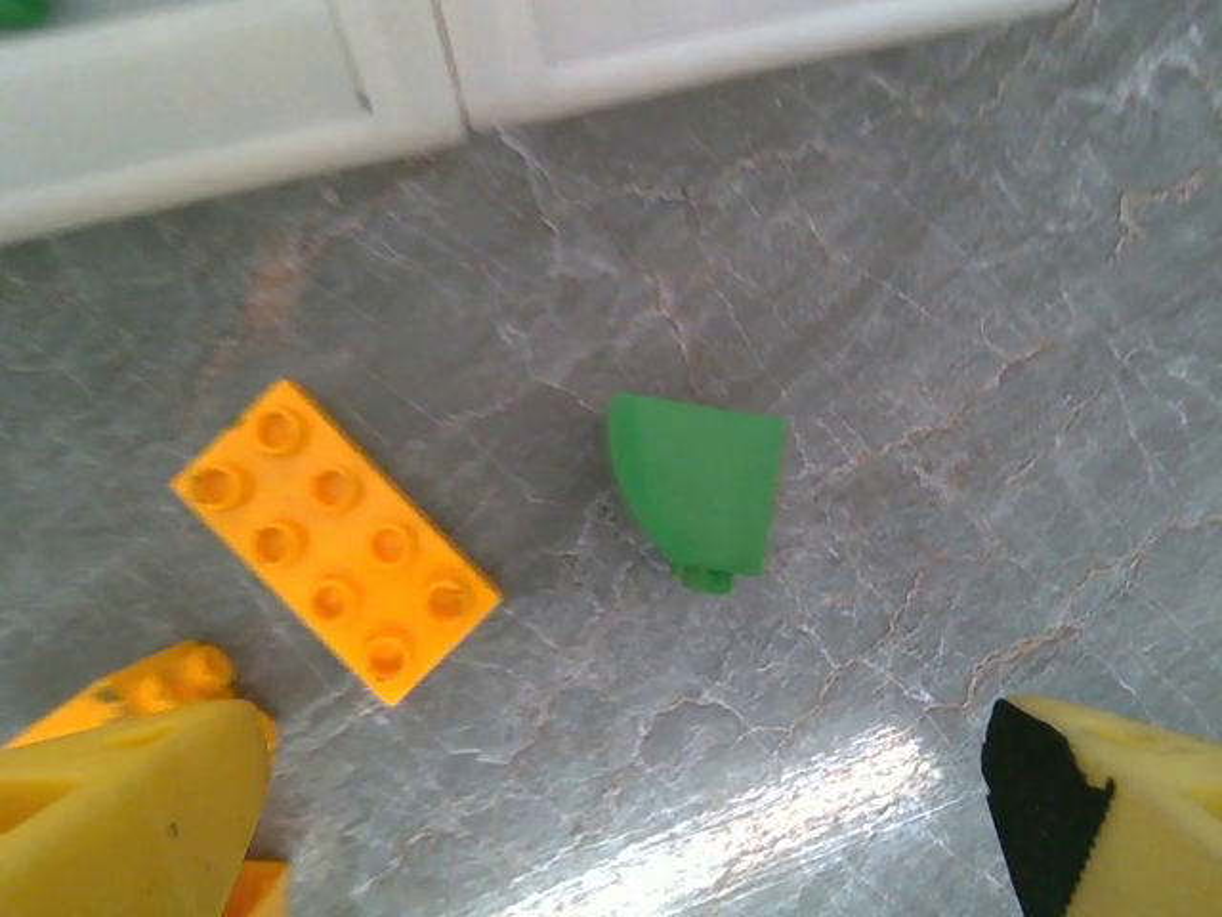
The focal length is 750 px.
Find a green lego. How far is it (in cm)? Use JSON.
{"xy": [697, 469], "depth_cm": 13.2}
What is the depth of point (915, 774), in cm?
16.7
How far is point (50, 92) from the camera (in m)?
0.12
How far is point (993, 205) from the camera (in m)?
0.17
